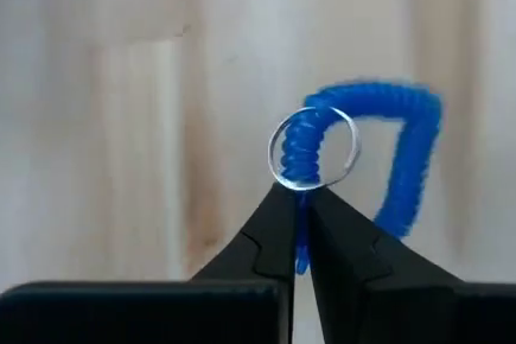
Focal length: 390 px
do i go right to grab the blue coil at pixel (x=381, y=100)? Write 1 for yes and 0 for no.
1
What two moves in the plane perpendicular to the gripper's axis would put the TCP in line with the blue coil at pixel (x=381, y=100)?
right 25 millimetres and up 28 millimetres
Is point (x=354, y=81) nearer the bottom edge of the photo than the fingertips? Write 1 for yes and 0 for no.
0
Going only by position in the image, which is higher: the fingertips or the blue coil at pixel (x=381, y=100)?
the blue coil at pixel (x=381, y=100)
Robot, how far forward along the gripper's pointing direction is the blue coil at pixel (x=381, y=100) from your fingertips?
13 millimetres
